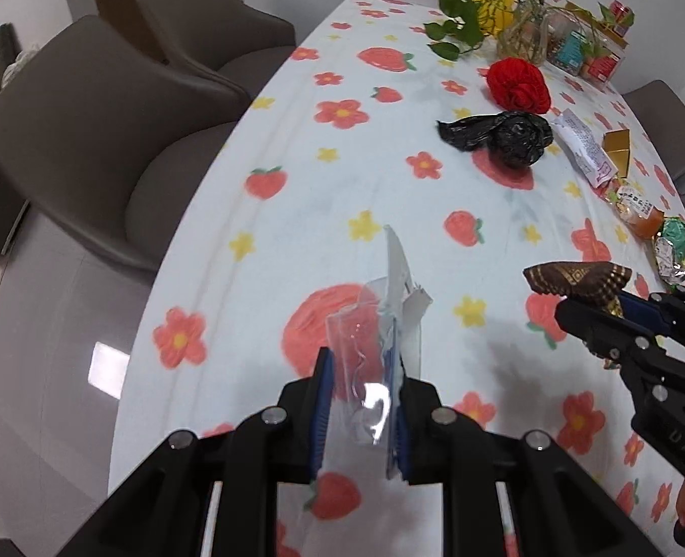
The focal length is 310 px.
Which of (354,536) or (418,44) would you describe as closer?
(354,536)

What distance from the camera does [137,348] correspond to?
185mm

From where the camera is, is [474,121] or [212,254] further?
[474,121]

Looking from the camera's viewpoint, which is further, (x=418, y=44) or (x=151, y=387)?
(x=418, y=44)

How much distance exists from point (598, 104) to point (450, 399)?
0.685m

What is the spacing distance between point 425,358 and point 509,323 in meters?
0.075

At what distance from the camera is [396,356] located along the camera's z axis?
11.1 cm

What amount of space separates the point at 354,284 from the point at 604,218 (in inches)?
12.41

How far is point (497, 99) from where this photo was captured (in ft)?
1.032

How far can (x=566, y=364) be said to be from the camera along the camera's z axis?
0.644 feet

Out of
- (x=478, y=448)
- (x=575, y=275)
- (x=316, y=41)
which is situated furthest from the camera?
(x=316, y=41)

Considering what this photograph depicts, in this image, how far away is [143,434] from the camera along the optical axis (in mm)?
162

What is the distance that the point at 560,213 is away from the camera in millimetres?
257

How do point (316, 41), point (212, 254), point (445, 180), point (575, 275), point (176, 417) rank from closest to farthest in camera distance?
point (575, 275) → point (176, 417) → point (212, 254) → point (445, 180) → point (316, 41)

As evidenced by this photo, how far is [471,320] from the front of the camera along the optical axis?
0.682 feet

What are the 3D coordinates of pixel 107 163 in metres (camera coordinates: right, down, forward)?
(-0.501, -0.241, 0.479)

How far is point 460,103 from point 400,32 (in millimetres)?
228

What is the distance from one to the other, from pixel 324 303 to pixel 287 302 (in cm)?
2.5

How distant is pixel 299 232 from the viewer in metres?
0.227

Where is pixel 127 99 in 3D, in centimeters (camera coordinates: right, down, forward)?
(-47.2, -38.5, 46.1)

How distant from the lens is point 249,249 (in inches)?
8.63

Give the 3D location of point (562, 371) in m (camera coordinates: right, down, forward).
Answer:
(0.175, 0.075, 0.194)

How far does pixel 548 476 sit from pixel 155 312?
9.33 inches
